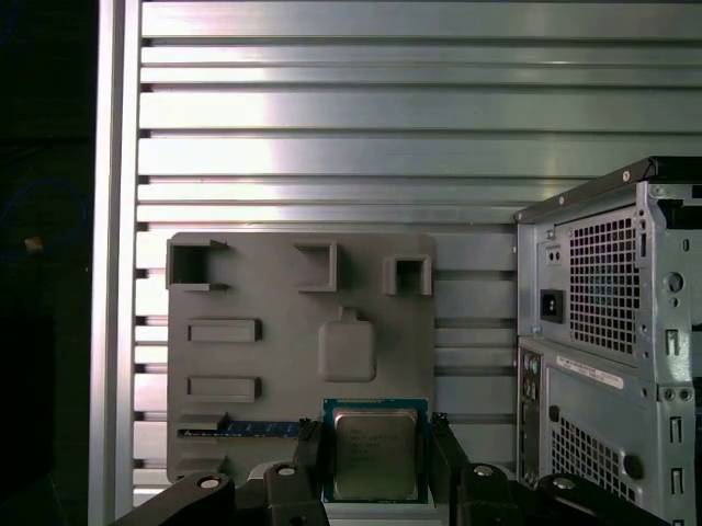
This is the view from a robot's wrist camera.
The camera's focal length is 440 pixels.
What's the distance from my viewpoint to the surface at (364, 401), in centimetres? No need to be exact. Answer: approximately 15 centimetres
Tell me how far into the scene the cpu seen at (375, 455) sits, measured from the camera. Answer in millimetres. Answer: approximately 150 millimetres
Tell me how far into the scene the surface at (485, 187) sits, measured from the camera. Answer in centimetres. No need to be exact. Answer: approximately 36 centimetres
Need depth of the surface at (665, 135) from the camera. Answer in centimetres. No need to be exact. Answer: approximately 36 centimetres
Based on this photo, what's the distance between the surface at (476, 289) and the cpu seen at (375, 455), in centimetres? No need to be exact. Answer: approximately 24 centimetres
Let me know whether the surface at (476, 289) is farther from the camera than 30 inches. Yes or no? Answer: no
